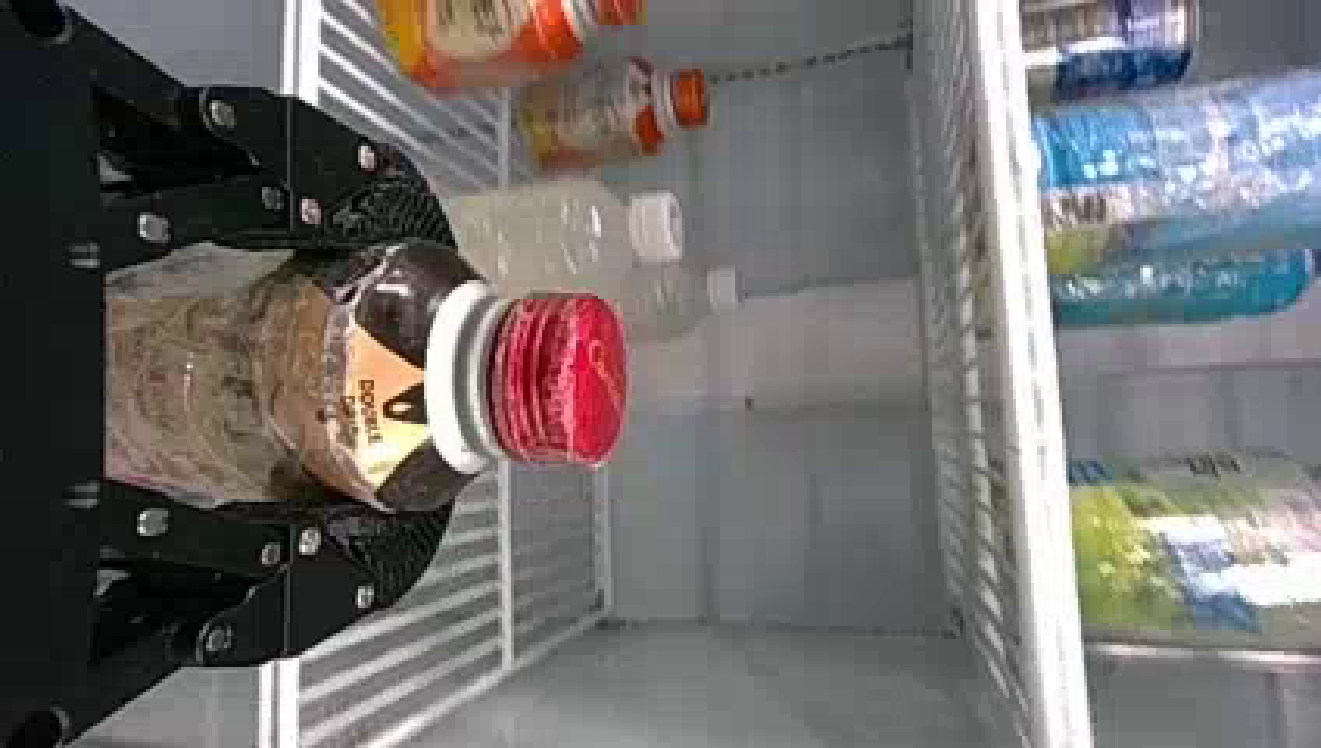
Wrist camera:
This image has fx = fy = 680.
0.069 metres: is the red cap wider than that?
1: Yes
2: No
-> 2
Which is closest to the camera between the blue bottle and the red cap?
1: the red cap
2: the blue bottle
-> 1
